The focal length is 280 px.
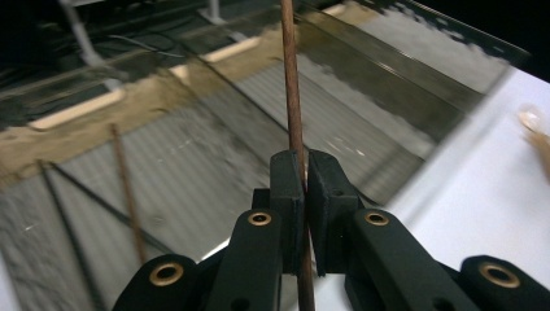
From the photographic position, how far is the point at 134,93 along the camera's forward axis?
294mm

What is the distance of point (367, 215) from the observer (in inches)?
2.78

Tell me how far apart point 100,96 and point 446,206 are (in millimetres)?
365

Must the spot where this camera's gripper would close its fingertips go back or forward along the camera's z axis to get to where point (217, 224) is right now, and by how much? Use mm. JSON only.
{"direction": "forward", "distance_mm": 135}

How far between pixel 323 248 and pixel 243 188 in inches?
7.70

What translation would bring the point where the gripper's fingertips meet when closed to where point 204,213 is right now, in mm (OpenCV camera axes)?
(-73, 46, 141)

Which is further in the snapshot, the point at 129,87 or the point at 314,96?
the point at 314,96

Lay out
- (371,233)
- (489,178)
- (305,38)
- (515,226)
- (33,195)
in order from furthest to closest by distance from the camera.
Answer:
(305,38)
(489,178)
(515,226)
(33,195)
(371,233)

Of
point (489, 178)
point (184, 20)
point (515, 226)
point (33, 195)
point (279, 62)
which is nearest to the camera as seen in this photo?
point (33, 195)

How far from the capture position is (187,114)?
31.7cm

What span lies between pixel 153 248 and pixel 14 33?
4.431 ft

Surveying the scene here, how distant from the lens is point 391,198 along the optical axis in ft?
0.933

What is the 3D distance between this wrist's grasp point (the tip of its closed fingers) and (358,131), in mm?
247

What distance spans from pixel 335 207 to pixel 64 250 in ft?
0.795

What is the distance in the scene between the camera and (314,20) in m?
0.380

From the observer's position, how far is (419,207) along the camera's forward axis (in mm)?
283

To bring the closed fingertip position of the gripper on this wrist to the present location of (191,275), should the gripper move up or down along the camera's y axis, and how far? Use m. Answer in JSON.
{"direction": "down", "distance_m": 0.018}

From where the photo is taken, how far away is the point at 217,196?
10.43 inches

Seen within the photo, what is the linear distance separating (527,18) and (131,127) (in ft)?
2.305

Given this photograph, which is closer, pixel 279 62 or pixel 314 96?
pixel 314 96

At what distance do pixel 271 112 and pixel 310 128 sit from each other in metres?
0.053

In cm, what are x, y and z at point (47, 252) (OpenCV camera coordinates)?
(-17.7, 7.6, 21.7)

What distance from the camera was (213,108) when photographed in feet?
0.996

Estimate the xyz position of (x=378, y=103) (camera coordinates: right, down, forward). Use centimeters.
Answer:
(13.5, -6.7, 36.3)

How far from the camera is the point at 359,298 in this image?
2.60 inches

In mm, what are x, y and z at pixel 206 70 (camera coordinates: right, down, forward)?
(-65, -82, 274)

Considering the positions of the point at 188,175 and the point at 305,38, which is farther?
the point at 305,38
